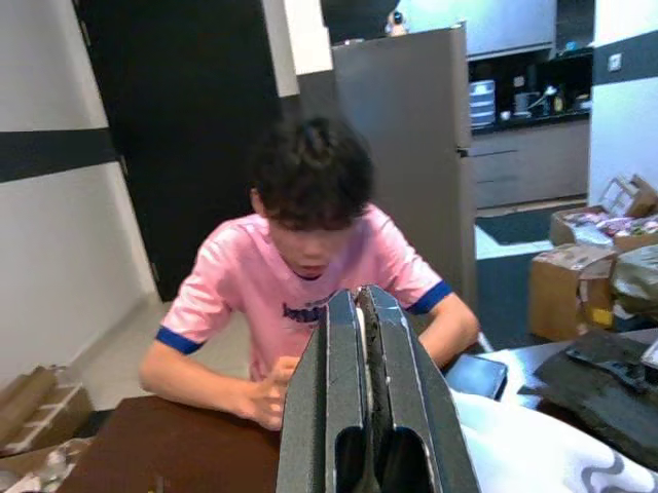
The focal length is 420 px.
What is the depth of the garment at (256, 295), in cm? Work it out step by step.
Physical size ≈ 44.8 cm
Endpoints: (157, 335), (403, 236)
Apparent size = √((403 − 157)² + (335 − 236)²) = 265 px
Distance from the camera = focal length × physical size ÷ apparent size = 420 × 44.8 ÷ 265 = 71.0 cm
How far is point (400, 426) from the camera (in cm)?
6.6
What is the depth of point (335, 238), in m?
0.579
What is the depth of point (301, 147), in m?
0.533
